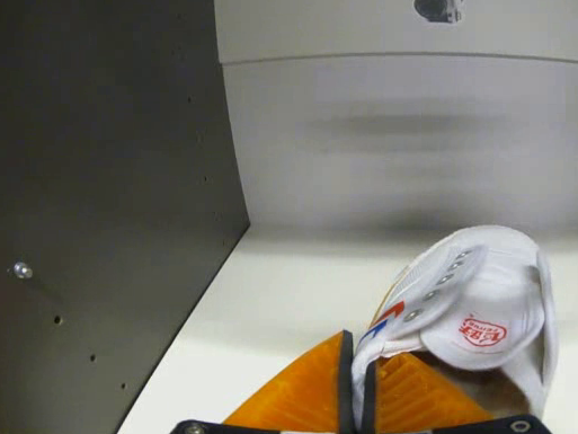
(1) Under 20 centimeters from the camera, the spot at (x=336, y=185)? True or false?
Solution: False.
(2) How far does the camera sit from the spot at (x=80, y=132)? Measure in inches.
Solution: Approximately 6.3 inches.
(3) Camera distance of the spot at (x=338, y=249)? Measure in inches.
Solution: Approximately 11.8 inches.
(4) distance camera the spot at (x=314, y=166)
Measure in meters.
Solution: Approximately 0.313 meters.
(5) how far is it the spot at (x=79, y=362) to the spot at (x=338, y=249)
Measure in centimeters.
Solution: Approximately 21.9 centimeters.
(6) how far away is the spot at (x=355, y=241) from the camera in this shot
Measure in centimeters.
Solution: Approximately 30.7 centimeters.
